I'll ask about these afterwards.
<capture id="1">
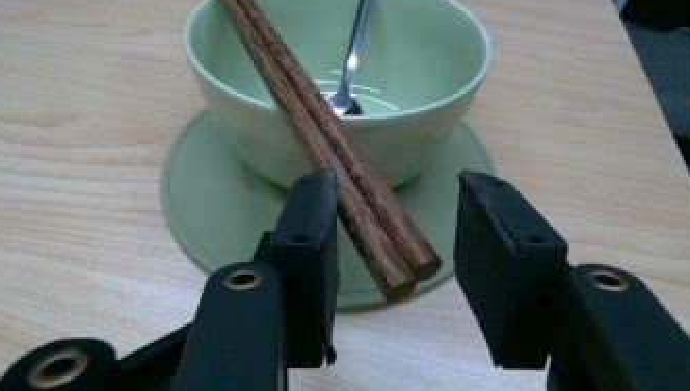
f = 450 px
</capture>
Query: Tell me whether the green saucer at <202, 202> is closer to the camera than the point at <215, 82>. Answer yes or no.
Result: No.
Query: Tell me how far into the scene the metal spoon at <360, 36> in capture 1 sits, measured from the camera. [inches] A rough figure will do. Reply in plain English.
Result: From where the picture was taken, the metal spoon at <360, 36> in capture 1 is about 8 in away.
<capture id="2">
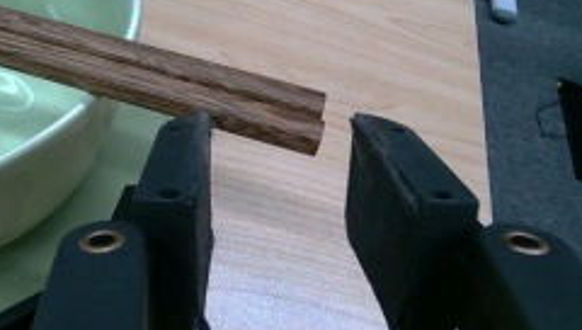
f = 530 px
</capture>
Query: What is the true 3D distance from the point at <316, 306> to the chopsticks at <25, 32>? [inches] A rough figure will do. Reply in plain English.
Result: The actual distance between the point at <316, 306> and the chopsticks at <25, 32> is close to 5 in.
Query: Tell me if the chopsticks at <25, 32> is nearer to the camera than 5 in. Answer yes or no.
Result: Yes.
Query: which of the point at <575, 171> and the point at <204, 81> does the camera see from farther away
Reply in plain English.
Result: Depth comparison of the point at <575, 171> and the point at <204, 81>: the farther is the point at <575, 171>.
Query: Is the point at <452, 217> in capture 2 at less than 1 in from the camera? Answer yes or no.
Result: No.
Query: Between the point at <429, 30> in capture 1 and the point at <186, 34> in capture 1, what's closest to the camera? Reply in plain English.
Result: From the camera's viewpoint, the closer of the point at <429, 30> in capture 1 and the point at <186, 34> in capture 1 is the point at <186, 34> in capture 1.
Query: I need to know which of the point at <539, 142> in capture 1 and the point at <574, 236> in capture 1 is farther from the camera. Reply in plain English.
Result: Comparing the point at <574, 236> in capture 1 and the point at <539, 142> in capture 1, the more distant object is the point at <539, 142> in capture 1.
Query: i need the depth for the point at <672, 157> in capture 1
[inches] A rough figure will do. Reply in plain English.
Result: As far as I can tell, the point at <672, 157> in capture 1 is 10 in from the camera.
